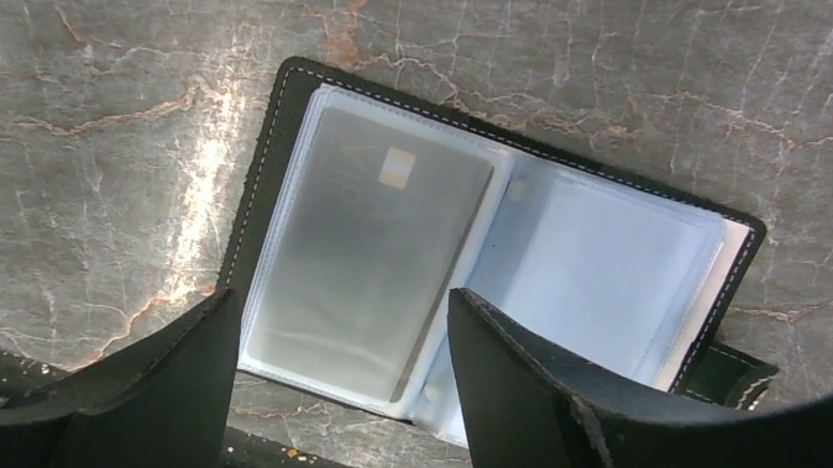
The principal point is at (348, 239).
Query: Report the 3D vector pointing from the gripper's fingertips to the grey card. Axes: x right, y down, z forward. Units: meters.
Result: (0.008, -0.016, 0.016)
